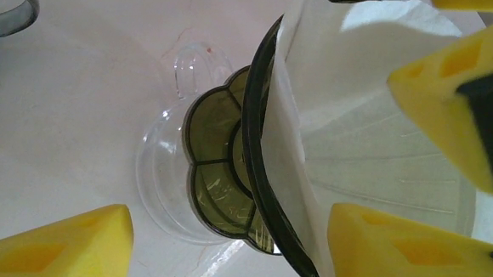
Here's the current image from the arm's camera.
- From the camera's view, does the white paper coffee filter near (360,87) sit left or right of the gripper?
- right
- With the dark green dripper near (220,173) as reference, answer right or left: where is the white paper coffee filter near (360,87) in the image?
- right
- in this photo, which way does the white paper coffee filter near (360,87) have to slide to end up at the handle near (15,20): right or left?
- left
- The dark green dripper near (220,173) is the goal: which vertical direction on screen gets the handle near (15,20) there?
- down
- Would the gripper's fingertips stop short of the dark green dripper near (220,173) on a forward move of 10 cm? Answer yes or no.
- no
